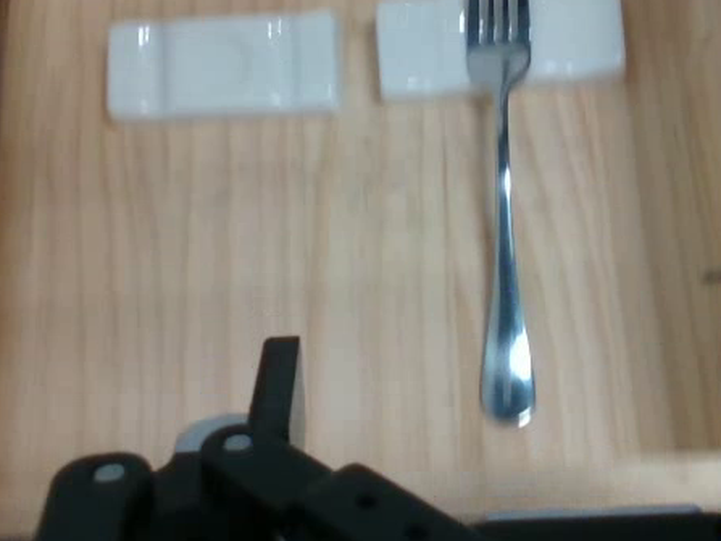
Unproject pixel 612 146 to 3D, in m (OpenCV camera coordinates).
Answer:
(0.104, -0.052, 0.404)

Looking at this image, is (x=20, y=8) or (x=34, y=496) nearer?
(x=34, y=496)

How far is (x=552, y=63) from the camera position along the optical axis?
0.401 meters

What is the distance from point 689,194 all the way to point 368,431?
0.155 metres

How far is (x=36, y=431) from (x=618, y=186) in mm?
259

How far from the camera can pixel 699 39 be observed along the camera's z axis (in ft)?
1.205

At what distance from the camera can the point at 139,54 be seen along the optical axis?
0.424 meters

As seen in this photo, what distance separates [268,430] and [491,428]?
25.1cm

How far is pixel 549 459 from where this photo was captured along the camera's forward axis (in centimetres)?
37.7

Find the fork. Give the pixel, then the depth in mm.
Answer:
[504,173], 398 mm

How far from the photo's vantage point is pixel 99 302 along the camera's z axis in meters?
0.415

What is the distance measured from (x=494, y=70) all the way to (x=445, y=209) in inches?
2.37

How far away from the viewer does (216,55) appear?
0.420 metres

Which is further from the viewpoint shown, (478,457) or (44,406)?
(44,406)

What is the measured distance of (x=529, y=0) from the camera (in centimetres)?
40.5

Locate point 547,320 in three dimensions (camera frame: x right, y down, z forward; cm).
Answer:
(7.4, 2.0, 38.9)

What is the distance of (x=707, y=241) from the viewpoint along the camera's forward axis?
0.363 metres

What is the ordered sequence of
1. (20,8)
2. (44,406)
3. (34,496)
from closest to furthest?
(34,496), (44,406), (20,8)
